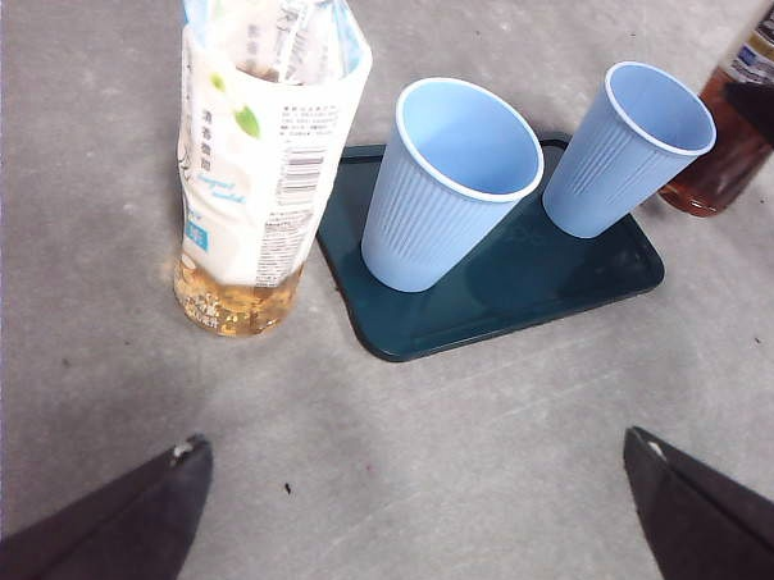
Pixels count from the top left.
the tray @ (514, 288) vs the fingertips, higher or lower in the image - higher
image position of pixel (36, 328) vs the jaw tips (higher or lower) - higher
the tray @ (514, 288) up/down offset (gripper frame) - 6.4 cm down
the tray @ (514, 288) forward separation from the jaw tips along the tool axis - 29.5 cm
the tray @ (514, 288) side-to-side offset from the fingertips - 6.8 cm to the right
